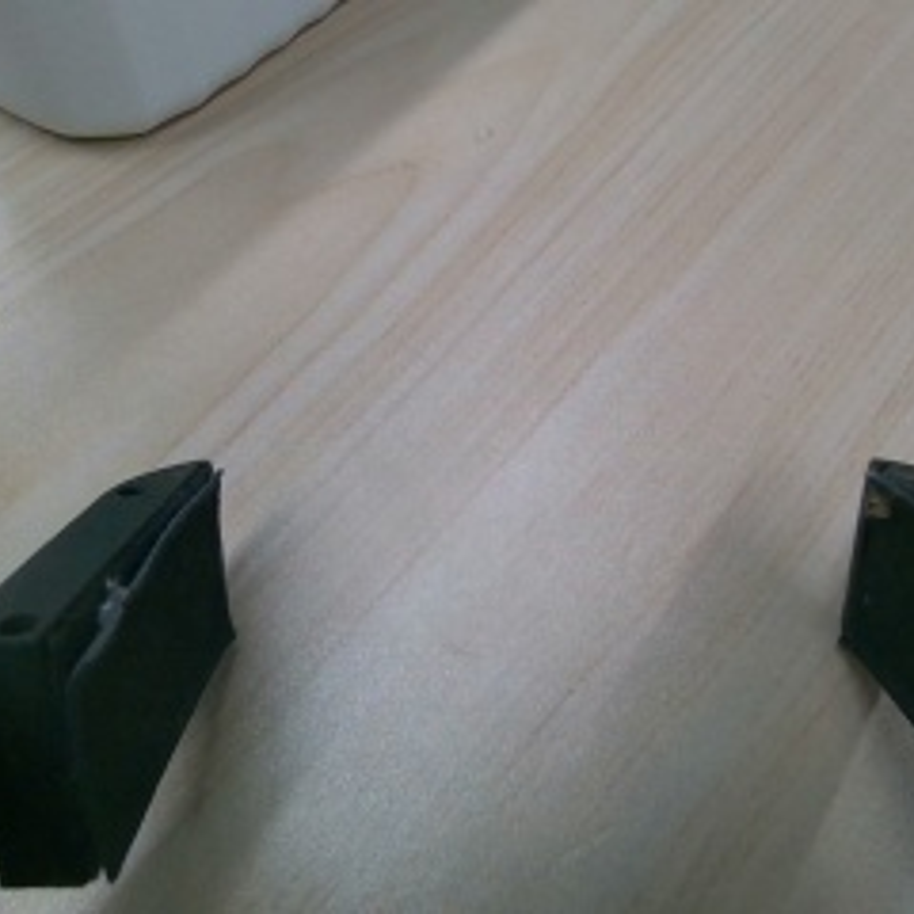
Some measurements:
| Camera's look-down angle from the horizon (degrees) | 61 |
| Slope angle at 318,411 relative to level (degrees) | 0 |
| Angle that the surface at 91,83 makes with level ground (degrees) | 88 |
